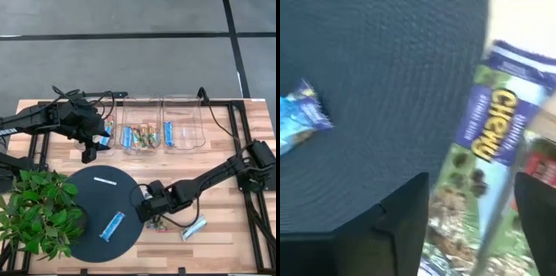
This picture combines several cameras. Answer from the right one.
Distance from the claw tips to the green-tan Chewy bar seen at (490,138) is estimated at 23 millimeters.
